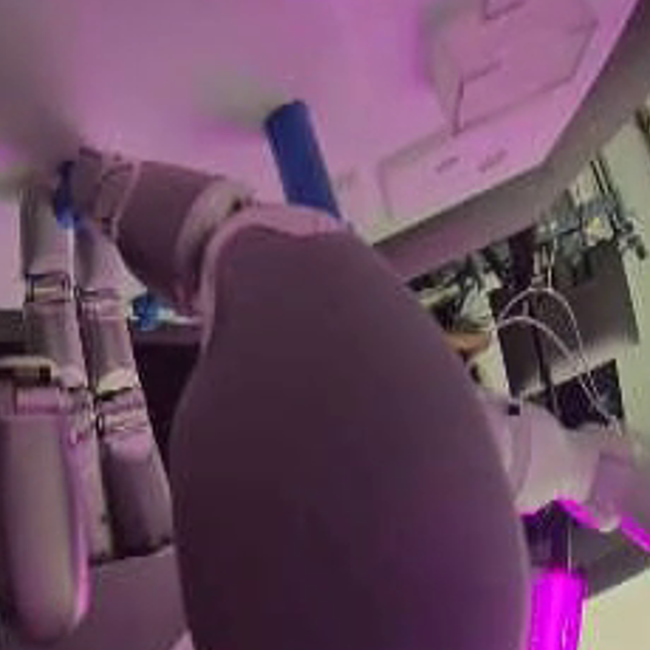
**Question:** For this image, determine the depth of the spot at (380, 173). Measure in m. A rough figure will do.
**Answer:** 0.23

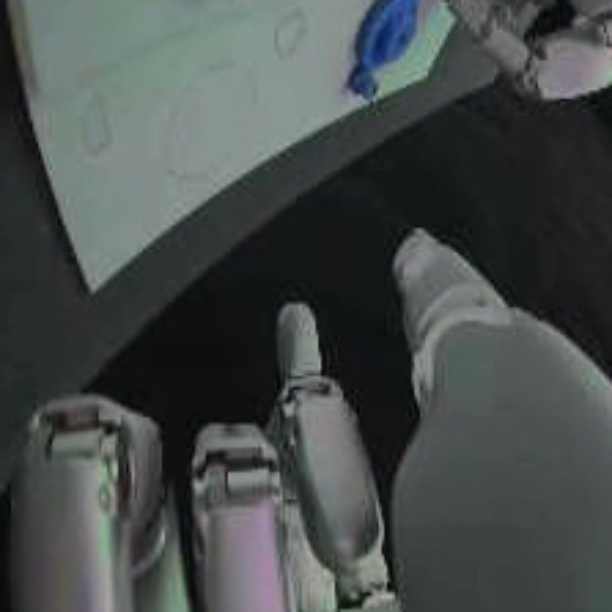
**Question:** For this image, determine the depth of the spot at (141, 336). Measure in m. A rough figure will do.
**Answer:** 0.30

